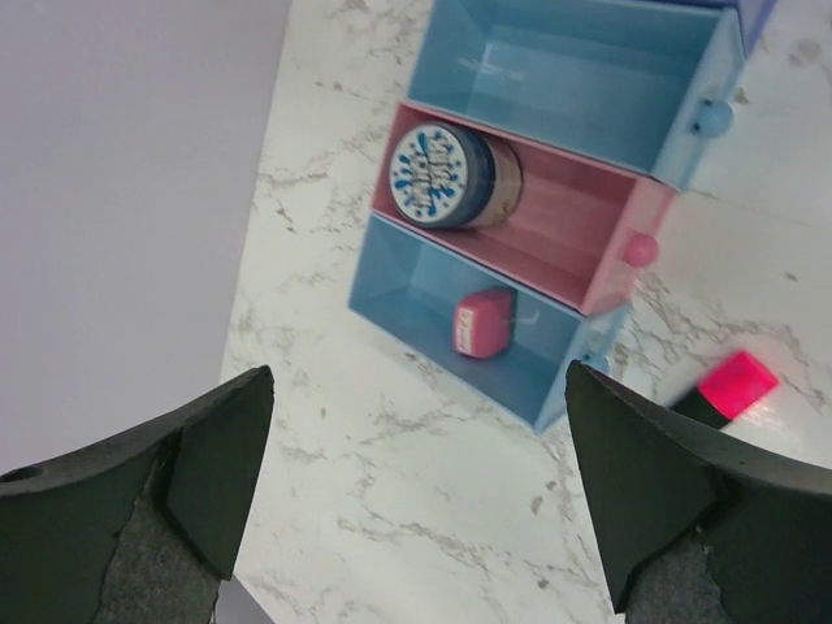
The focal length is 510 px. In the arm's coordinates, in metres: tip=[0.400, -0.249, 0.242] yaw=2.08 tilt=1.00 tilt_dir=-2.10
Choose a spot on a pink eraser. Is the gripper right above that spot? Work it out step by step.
Pink eraser: at (484, 312)
Where the gripper would land: (637, 323)
Offset right in the image ~ -0.082 m
Offset up in the image ~ 0.008 m
Image right, in the arm's axes = (cos(yaw), sin(yaw)) = (cos(2.08), sin(2.08)) = (-0.487, 0.873)
Image up, in the arm's axes = (-sin(yaw), cos(yaw)) = (-0.873, -0.487)
Move = offset right * image right + offset up * image up = -0.082 * (-0.487, 0.873) + 0.008 * (-0.873, -0.487) = (0.033, -0.075) m
Goal = tip + move = (0.400, -0.249) + (0.033, -0.075) = (0.433, -0.324) m
Distance to move = sqrt(0.033**2 + (-0.075)**2) = 0.082 m
Lined up (within 0.02 m)? 0.082 >= 0.02, so no
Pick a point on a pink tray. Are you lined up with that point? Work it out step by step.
Pink tray: at (576, 241)
Where the gripper would land: (637, 323)
Offset right in the image ~ -0.039 m
Offset up in the image ~ 0.054 m
Image right, in the arm's axes = (cos(yaw), sin(yaw)) = (cos(2.08), sin(2.08)) = (-0.487, 0.873)
Image up, in the arm's axes = (-sin(yaw), cos(yaw)) = (-0.873, -0.487)
Move = offset right * image right + offset up * image up = -0.039 * (-0.487, 0.873) + 0.054 * (-0.873, -0.487) = (-0.028, -0.060) m
Goal = tip + move = (0.400, -0.249) + (-0.028, -0.060) = (0.372, -0.309) m
Distance to move = sqrt((-0.028)**2 + (-0.060)**2) = 0.066 m
Lined up (within 0.02 m)? 0.066 >= 0.02, so no
